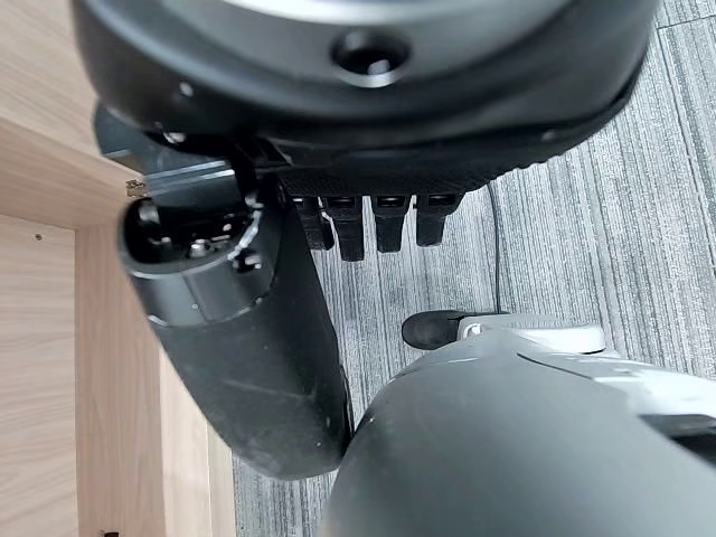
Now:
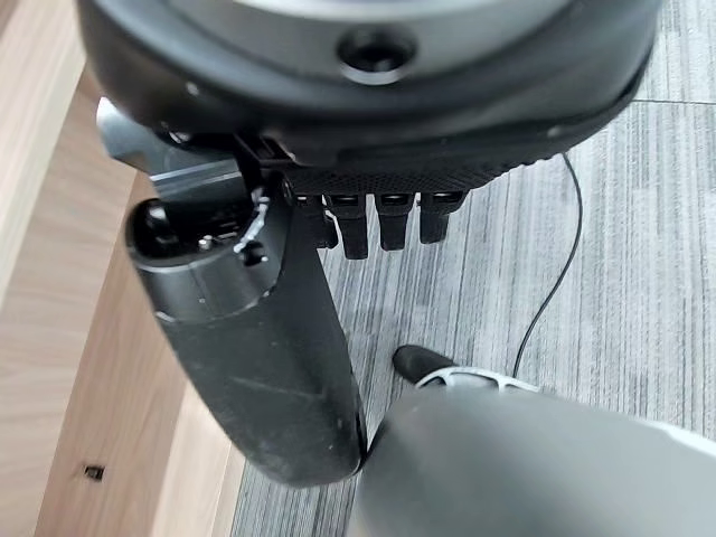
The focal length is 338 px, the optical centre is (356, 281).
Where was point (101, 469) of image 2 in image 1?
[116, 533]
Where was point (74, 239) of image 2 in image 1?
[33, 346]
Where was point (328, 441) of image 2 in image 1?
on the gripper
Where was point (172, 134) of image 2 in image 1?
on the gripper
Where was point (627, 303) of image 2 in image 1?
[532, 271]
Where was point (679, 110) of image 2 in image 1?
hidden
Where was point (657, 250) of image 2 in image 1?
[550, 212]
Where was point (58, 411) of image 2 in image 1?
[69, 491]
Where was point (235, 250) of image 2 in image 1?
moved
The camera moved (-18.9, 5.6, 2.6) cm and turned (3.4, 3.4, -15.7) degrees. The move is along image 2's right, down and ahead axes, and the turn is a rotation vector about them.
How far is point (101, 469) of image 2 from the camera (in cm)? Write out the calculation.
In image 1: (116, 533)
Lens distortion: small
Corrected for the turn = (116, 533) rotated by (-3.4, -3.4, 15.7) degrees = (4, 494)
Disparity in x = 4 − 101 = -97 px
Pixels from centre = 4 − 356 = -352 px
Depth = (focal length × move right − pixels from centre × move ahead) / disparity = (338 × (-18.9) − (-352) × 2.6) / (-97) = (-6388.2 − (-915.2)) / (-97) = -5473 / (-97) = 56.4 cm
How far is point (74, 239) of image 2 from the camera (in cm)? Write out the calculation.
In image 1: (33, 346)
Lens distortion: small
Corrected for the turn = (33, 346) rotated by (-3.4, -3.4, 15.7) degrees = (-19, 272)
Disparity in x = -19 − 74 = -93 px
Pixels from centre = -19 − 356 = -375 px
Depth = (focal length × move right − pixels from centre × move ahead) / disparity = (338 × (-18.9) − (-375) × 2.6) / (-93) = (-6388.2 − (-975)) / (-93) = -5413.2 / (-93) = 58.2 cm
